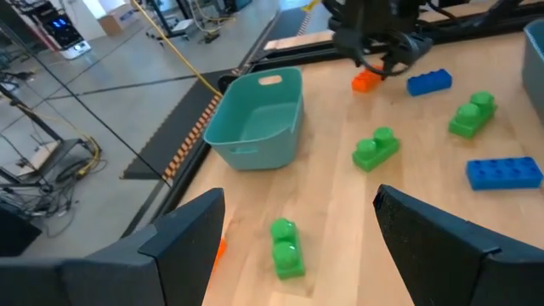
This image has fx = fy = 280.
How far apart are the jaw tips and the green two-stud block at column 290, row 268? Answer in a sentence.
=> The gap between the jaw tips and the green two-stud block at column 290, row 268 is about 22.8 centimetres.
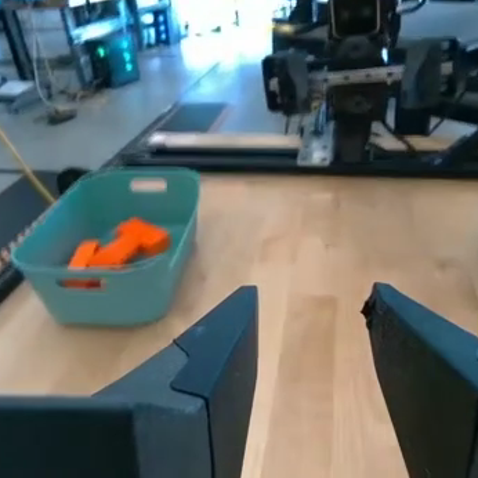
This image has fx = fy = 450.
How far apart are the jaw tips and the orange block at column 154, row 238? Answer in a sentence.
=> The gap between the jaw tips and the orange block at column 154, row 238 is about 43.1 centimetres.
